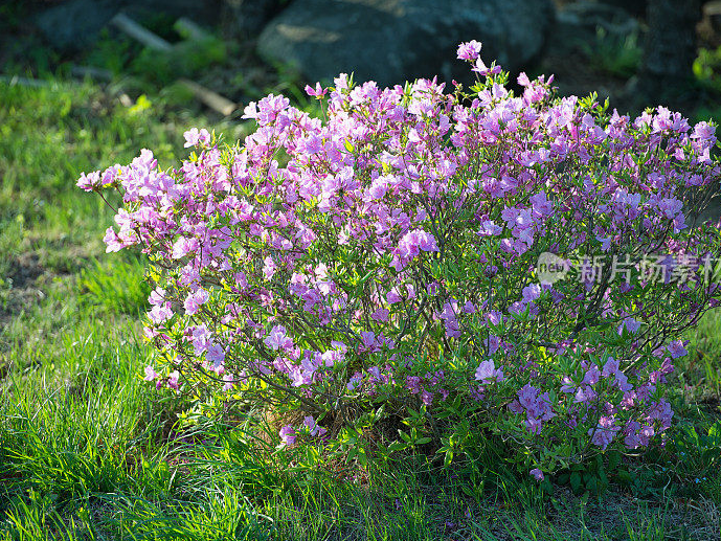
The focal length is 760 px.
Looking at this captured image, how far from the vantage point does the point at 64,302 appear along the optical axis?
4.00 m

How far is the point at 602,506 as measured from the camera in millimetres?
2480

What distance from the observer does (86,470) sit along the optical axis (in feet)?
8.50

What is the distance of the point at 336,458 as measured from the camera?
270cm

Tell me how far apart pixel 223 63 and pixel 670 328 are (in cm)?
540

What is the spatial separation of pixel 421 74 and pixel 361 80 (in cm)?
54

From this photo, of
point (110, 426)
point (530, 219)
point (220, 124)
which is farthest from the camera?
point (220, 124)

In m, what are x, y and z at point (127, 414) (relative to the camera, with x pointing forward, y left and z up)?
(2.87, 0.89, -0.55)

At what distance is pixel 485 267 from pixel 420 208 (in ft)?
0.89

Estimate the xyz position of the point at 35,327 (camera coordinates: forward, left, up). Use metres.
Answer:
(3.76, 1.62, -0.28)

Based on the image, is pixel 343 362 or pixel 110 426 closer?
pixel 343 362

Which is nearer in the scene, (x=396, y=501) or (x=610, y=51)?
(x=396, y=501)

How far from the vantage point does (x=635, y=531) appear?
2340 millimetres

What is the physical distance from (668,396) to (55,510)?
2251mm

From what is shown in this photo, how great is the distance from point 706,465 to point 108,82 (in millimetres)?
6024

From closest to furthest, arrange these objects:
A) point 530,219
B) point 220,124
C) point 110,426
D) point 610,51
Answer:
point 530,219 < point 110,426 < point 220,124 < point 610,51

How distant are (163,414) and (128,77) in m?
4.64

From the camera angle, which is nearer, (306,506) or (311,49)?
(306,506)

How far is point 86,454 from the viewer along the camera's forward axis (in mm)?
2675

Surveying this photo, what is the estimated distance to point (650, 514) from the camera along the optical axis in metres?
2.40

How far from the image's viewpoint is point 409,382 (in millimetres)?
2416

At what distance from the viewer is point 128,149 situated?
5.69 meters

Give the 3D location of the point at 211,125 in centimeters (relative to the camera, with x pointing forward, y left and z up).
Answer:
(618, 122, 119)
